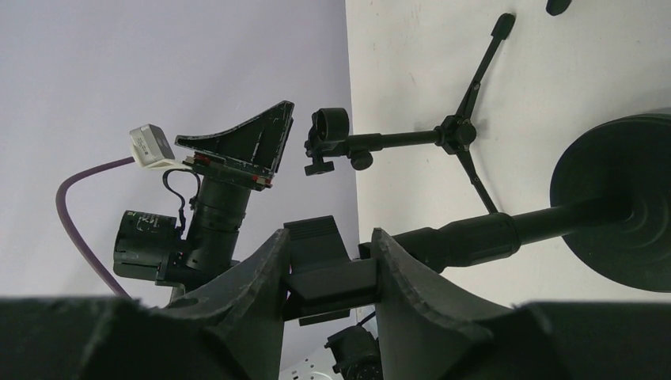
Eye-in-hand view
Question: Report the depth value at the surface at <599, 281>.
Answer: 266 mm

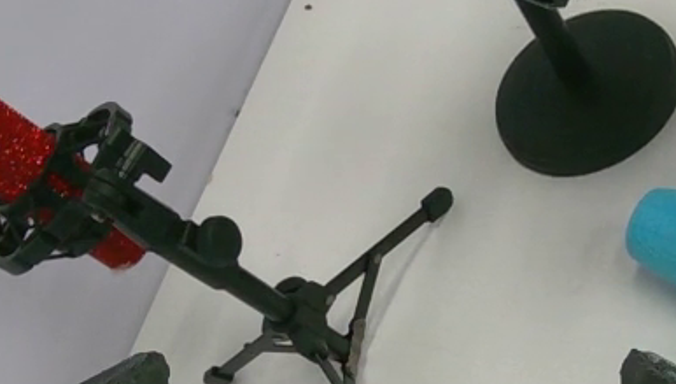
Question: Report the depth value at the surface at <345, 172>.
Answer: 530 mm

